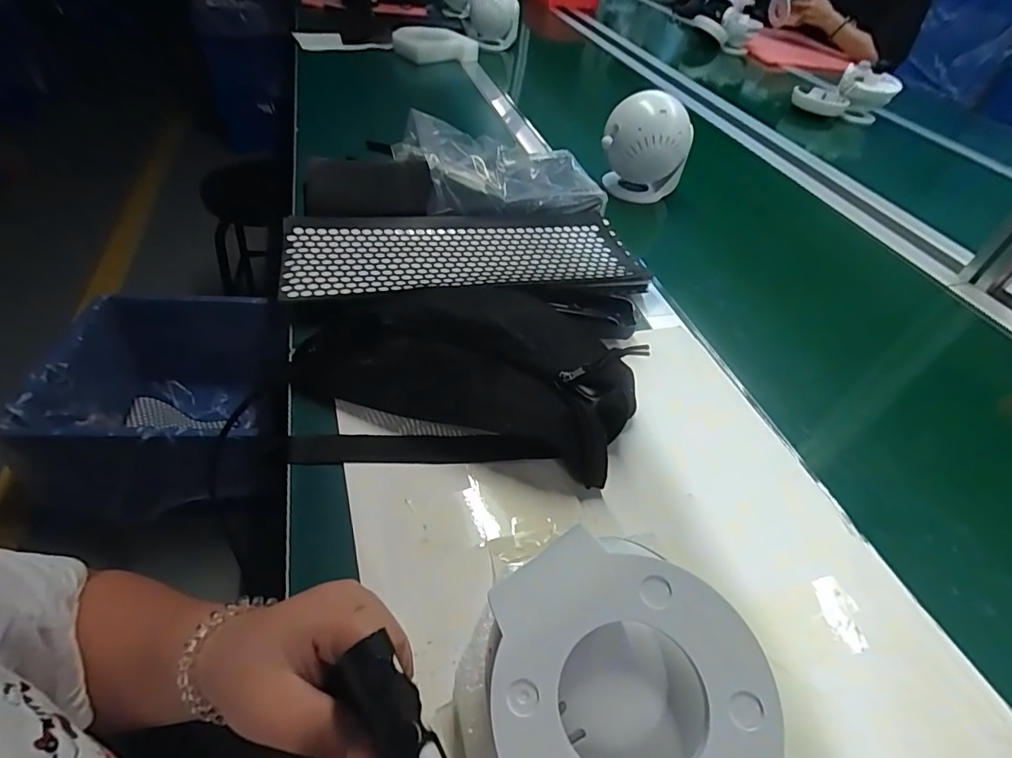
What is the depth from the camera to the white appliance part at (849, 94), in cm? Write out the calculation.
Edges: (796, 85), (886, 105)
Real size across the view ≈ 19.1 cm
Size in pixels = sqrt((886 - 796)^2 + (105 - 85)^2) = 92 px
Focal length ≈ 500 px
Depth = focal length * real size / size in pixels = 500 * 19.1 / 92 = 103.8 cm
